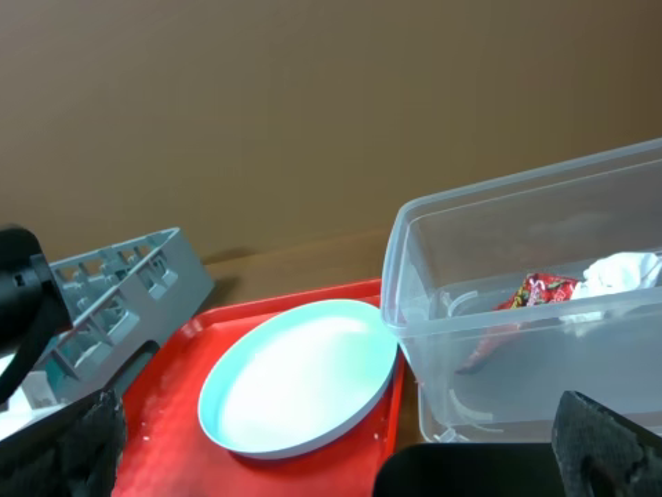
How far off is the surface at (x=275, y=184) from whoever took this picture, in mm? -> 652 mm
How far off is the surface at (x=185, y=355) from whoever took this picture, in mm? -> 514 mm
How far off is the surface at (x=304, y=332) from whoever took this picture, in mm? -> 460 mm
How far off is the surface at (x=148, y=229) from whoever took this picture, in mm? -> 760 mm
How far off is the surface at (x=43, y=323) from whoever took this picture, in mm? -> 236 mm
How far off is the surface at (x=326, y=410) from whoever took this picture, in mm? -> 353 mm
